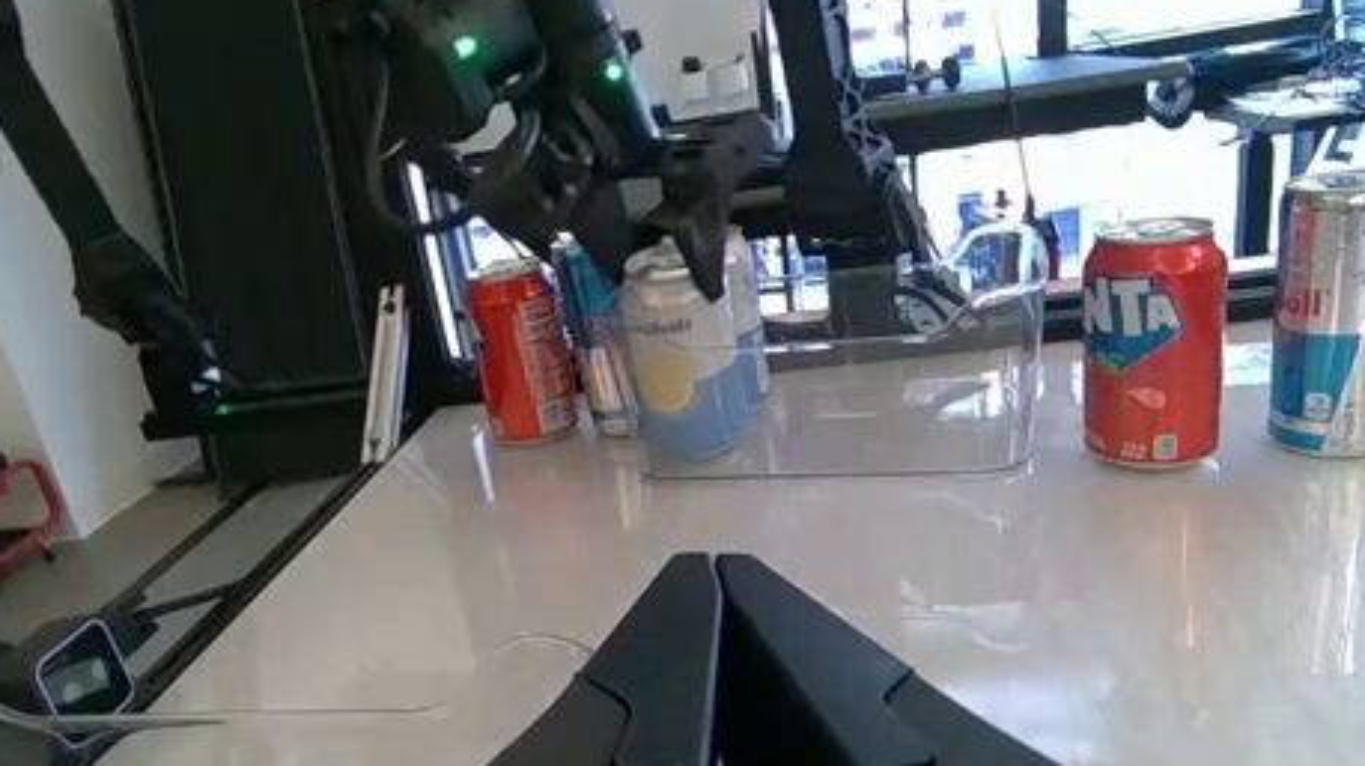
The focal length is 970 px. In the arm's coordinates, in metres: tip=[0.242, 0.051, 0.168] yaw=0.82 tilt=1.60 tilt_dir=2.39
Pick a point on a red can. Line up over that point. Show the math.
Red can: pixel (1154, 266)
Where the gripper would land: below the picture
Error right in the picture ≈ 0.236 m
Error up in the picture ≈ 0.369 m
Picture right, in the arm's axes = (cos(yaw), sin(yaw)) = (cos(0.82), sin(0.82)) = (0.682, 0.731)
Picture up, in the arm's axes = (-sin(yaw), cos(yaw)) = (-0.731, 0.682)
Move = error right × picture right + error up × picture up = 0.236 × (0.682, 0.731) + 0.369 × (-0.731, 0.682) = (-0.109, 0.424) m
Goal = tip + move = (0.242, 0.051) + (-0.109, 0.424) = (0.133, 0.475) m
Length of the move = √((-0.109)² + 0.424²) = 0.438 m
Lined up before the move (within 0.02 m)? 0.438 ≥ 0.02, so no
